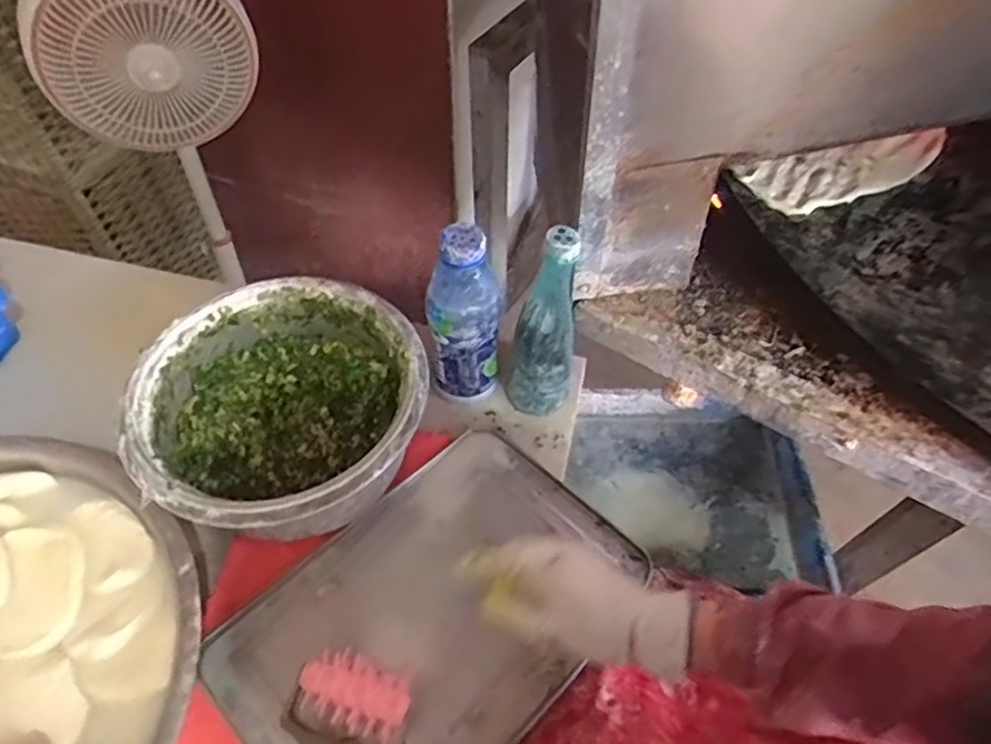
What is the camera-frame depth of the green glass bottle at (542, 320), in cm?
62.9
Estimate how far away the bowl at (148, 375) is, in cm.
60.7
